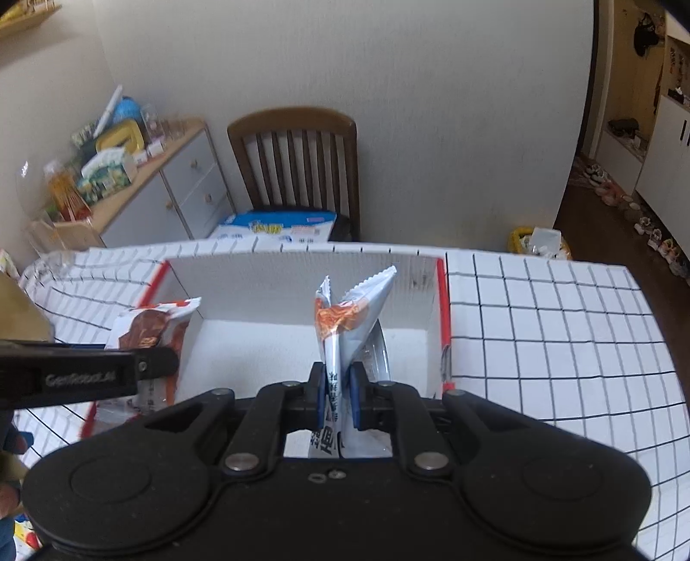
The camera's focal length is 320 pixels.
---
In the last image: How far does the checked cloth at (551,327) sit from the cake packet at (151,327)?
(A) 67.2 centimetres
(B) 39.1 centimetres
B
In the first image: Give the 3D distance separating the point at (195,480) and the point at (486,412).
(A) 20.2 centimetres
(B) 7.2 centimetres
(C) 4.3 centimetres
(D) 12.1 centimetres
B
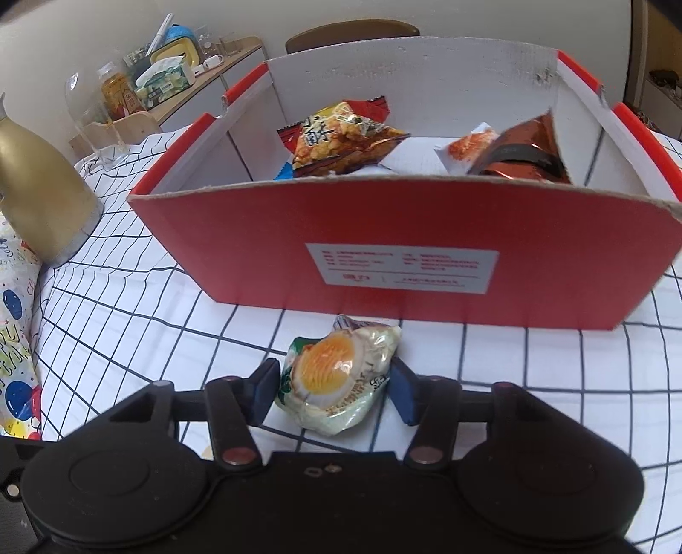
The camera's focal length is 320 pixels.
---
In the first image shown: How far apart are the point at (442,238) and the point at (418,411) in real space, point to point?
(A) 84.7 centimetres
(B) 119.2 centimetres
B
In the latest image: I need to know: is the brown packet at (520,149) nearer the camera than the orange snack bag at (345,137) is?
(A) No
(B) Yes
B
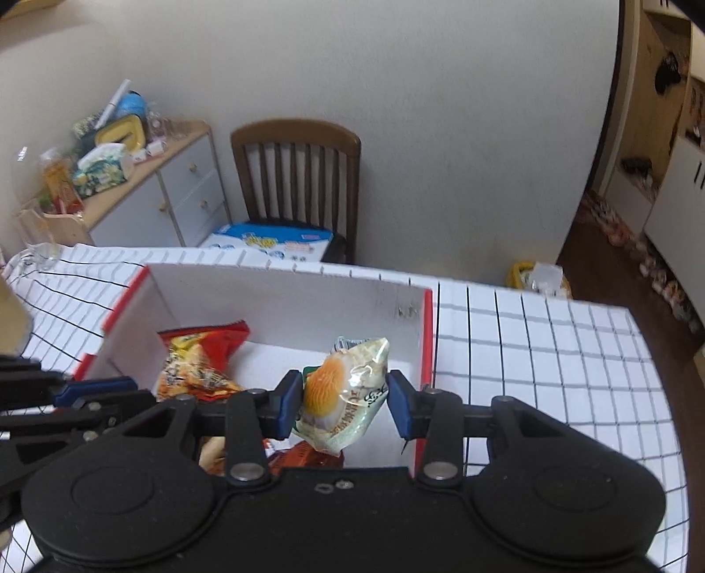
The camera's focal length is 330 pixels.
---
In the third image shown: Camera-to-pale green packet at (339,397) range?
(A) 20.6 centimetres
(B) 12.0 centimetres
B
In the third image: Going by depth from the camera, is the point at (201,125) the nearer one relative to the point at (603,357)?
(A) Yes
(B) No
B
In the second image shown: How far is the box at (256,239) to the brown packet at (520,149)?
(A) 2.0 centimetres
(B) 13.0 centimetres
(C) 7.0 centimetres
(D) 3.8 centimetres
B
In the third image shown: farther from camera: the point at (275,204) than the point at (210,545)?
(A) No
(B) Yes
B
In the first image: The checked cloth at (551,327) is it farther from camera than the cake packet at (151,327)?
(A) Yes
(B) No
A
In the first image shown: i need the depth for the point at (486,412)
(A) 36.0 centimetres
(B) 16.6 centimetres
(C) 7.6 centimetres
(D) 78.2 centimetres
C
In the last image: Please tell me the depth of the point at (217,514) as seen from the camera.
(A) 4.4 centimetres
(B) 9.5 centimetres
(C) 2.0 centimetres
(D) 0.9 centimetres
A
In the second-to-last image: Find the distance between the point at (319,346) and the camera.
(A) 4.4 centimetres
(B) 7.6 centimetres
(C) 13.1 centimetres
C
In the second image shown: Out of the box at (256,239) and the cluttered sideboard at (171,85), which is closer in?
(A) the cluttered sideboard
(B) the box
B
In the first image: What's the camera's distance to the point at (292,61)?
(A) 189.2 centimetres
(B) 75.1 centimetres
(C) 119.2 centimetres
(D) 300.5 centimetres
B
